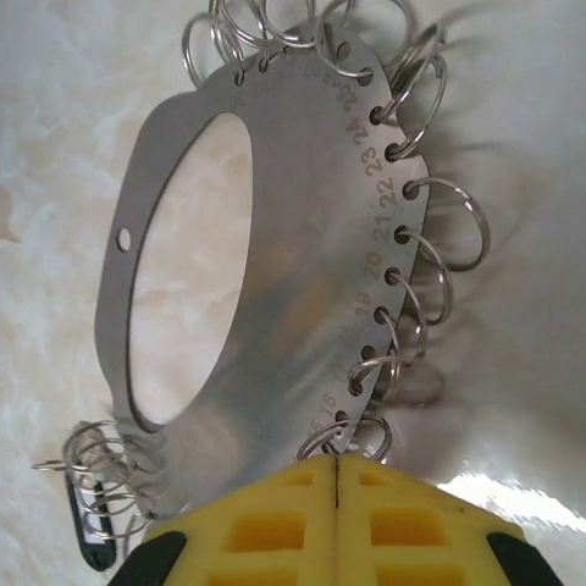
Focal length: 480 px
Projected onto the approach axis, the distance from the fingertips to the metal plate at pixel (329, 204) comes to 5 cm.
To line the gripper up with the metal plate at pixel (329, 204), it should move 0 cm to the left and 4 cm up.
